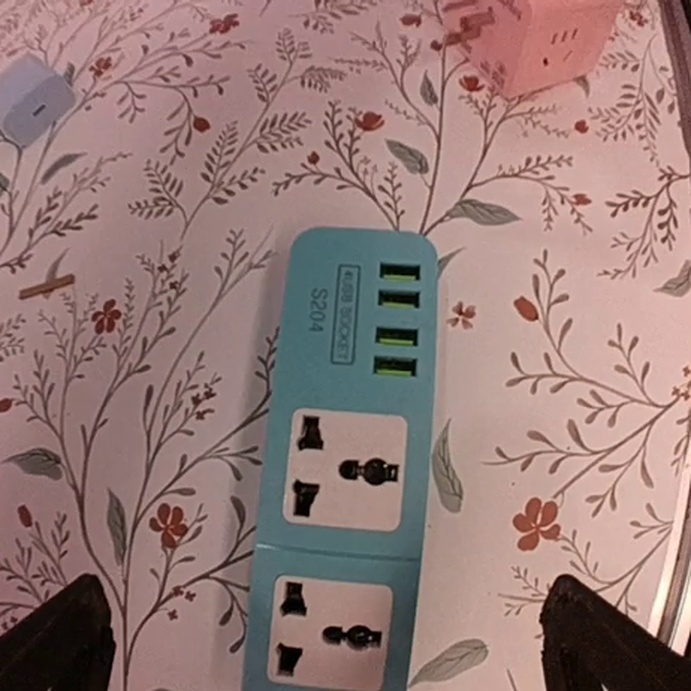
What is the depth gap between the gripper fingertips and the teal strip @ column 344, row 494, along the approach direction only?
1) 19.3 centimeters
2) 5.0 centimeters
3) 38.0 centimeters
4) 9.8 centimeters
2
